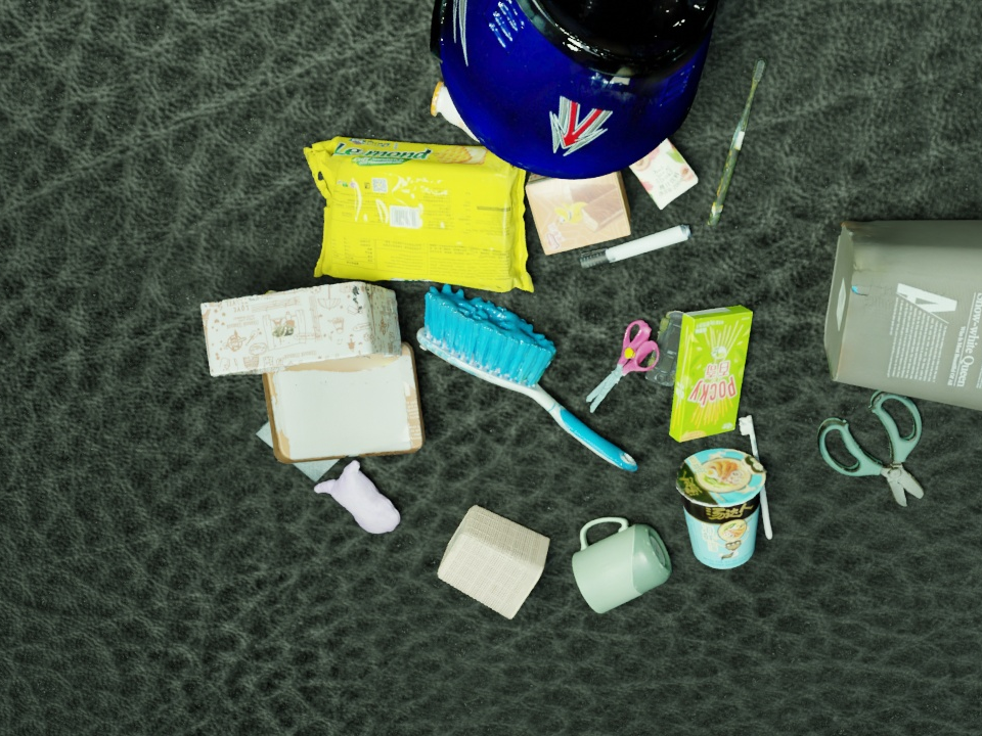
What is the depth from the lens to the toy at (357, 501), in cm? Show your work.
Opposite edges: (343, 469), (393, 530)
Real size across the line of sight ≈ 10.0 cm
Size in pixels = sqrt((393 - 343)^2 + (530 - 469)^2) = 79 px
Focal length ≈ 940 px
Distance = focal length * real size / size in pixels = 940 * 10.0 / 79 = 119.0 cm
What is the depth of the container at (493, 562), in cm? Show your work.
Opposite edges: (452, 535), (536, 584)
Real size across the line of sight ≈ 12.4 cm
Size in pixels = sqrt((536 - 452)^2 + (584 - 535)^2) = 97 px
Distance = focal length * real size / size in pixels = 940 * 12.4 / 97 = 120.2 cm
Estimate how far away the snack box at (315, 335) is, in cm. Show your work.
Opposite edges: (251, 342), (377, 342)
Real size across the line of sight ≈ 14.8 cm
Size in pixels = 377 - 251 = 126 px
Distance = focal length * real size / size in pixels = 940 * 14.8 / 126 = 110.4 cm
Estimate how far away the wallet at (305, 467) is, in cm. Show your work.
Opposite edges: (255, 432), (327, 472)
Real size across the line of sight ≈ 10.2 cm
Size in pixels = sqrt((327 - 255)^2 + (472 - 432)^2) = 82 px
Distance = focal length * real size / size in pixels = 940 * 10.2 / 82 = 116.9 cm
